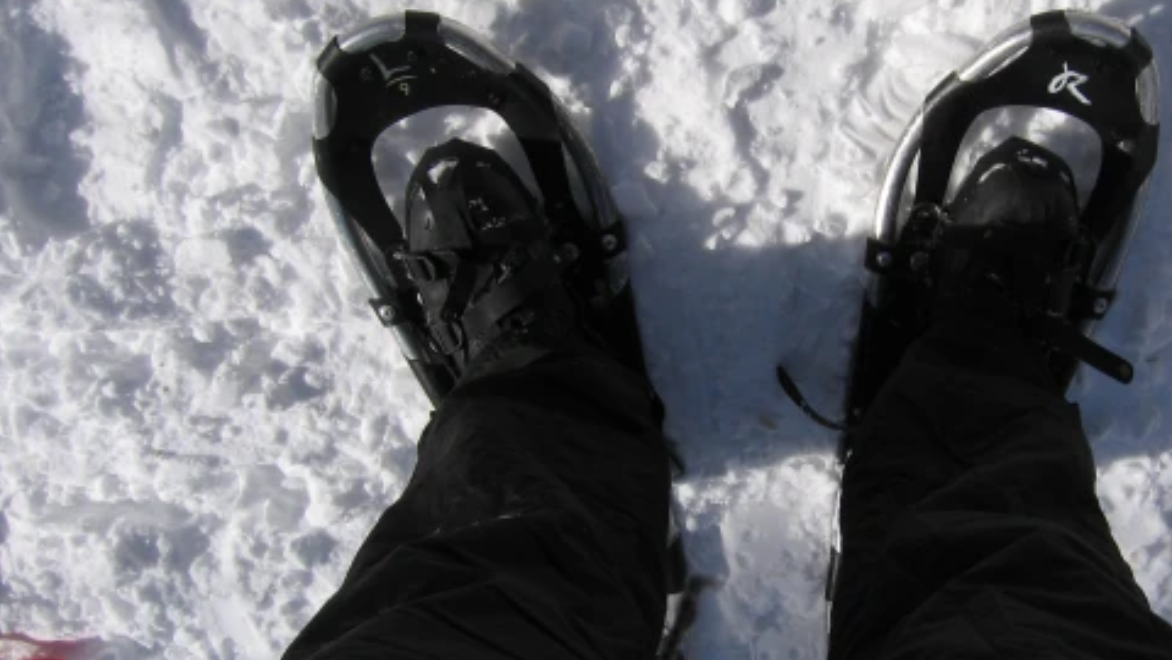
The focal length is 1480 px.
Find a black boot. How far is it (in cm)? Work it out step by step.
Position in the image: (1012, 253)
Opposite edges: (1009, 140), (1058, 389)
Apparent span = √((1058 − 1009)² + (389 − 140)²) = 254 px
Real span ≈ 18.1 cm
Depth = focal length × real span / apparent span = 1480 × 18.1 / 254 = 105.5 cm
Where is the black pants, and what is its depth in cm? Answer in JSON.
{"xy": [587, 609], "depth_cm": 85.2}
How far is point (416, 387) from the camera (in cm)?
111.8
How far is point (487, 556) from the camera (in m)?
0.839
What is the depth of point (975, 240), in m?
1.052
